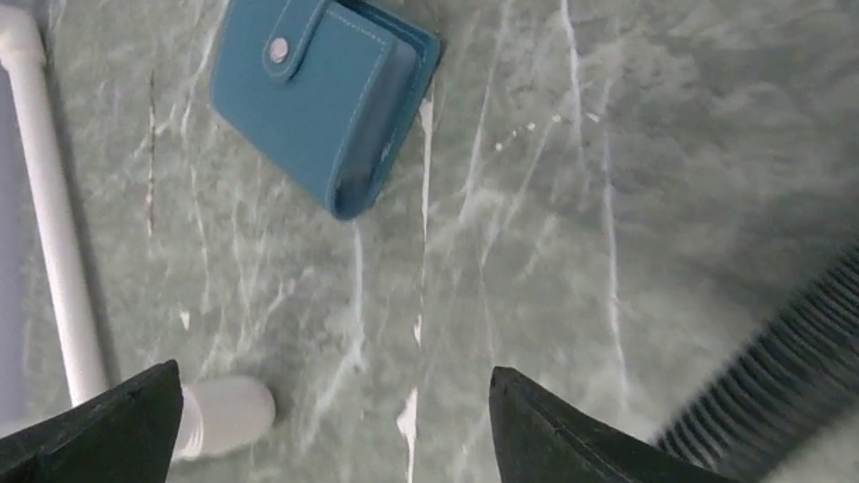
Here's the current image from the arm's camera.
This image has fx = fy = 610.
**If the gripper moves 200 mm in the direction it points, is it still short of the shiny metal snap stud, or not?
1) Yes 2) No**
2

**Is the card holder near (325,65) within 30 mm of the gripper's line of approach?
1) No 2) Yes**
2

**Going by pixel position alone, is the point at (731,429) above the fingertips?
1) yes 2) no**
2

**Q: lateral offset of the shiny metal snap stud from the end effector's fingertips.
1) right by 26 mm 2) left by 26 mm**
2

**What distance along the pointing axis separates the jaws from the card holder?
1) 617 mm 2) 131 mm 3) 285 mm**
2

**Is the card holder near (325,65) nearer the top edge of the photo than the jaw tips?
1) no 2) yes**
2

